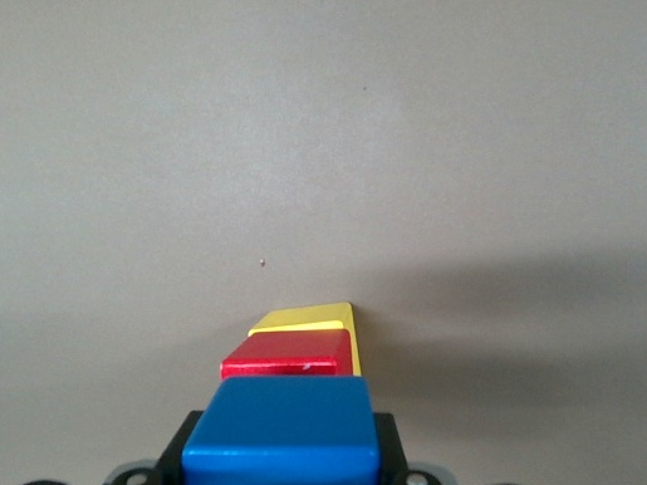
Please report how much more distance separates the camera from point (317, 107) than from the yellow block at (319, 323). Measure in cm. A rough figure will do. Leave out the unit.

4

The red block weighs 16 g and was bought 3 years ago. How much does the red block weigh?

16 g

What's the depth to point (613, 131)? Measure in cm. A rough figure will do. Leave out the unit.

26

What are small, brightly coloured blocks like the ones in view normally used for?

stacking and building in play

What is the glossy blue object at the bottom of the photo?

a block

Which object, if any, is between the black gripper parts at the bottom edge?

the blue block

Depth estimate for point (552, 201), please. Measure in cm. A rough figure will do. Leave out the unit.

26

